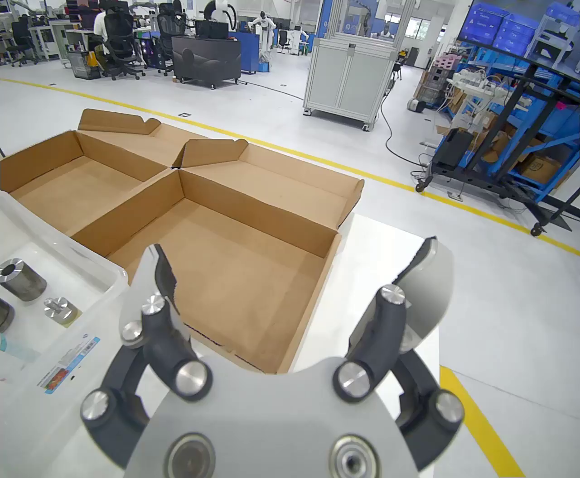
Along the viewing direction, how far away is the point at column 82, row 26?
A. 50.6 feet
B. 10.5 feet
C. 4.8 feet
D. 23.1 feet
Answer: B
Depth of the point at column 462, row 331 from the viewer?
A. 3.1 feet
B. 1.7 feet
Answer: A
Quick one: the point at column 474, row 205 nearer the lens than the point at column 204, row 321?
A. Yes
B. No
Answer: B
Depth of the point at column 373, row 238 from the viewer?
A. 3.2 feet
B. 1.5 feet
C. 0.3 feet
D. 0.7 feet
Answer: B
Which one's further back, the point at column 123, row 17 or the point at column 346, row 111?
A. the point at column 346, row 111
B. the point at column 123, row 17
Answer: B
What's the straight distance from the point at column 82, row 26 over to the point at column 346, row 111?
A. 8.6 feet
B. 15.3 feet
Answer: B
